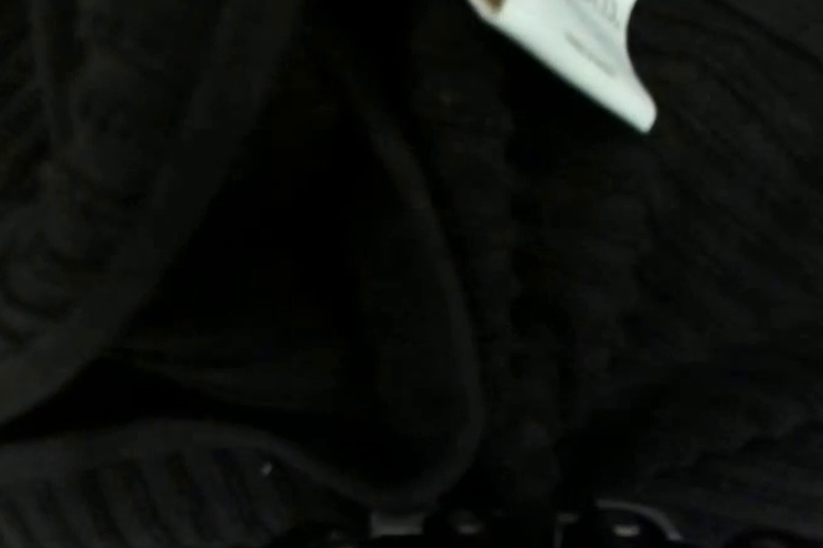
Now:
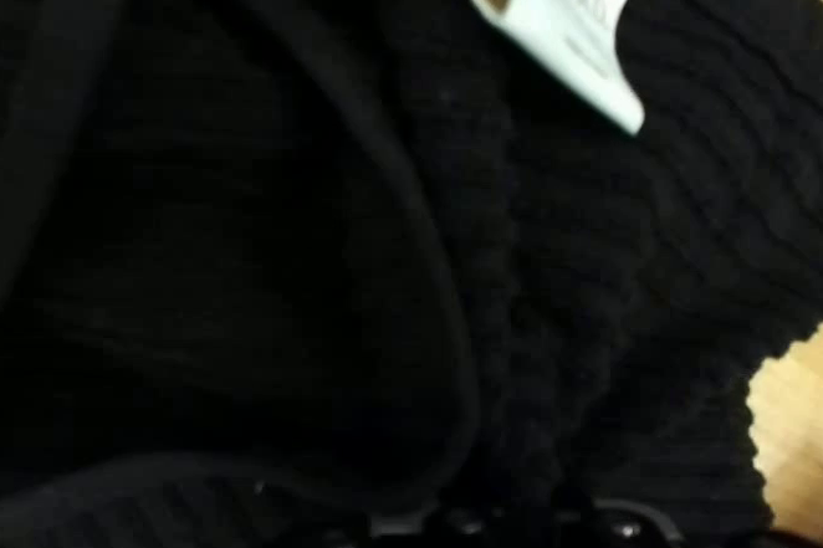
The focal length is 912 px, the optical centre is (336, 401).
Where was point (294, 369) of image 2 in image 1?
moved
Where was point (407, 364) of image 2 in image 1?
moved
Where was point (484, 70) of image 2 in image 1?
moved
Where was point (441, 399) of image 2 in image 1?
moved
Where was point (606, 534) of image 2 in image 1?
on the gripper
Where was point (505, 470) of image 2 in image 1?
on the gripper
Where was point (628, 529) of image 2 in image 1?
on the gripper
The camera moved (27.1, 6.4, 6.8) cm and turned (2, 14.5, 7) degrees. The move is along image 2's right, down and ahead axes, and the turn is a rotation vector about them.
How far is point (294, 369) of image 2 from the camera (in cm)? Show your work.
Same point in image 1: it moved, so can't triangulate
Estimated depth ~ 15.6 cm
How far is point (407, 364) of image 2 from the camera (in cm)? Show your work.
Same point in image 1: it moved, so can't triangulate
Estimated depth ~ 15.1 cm
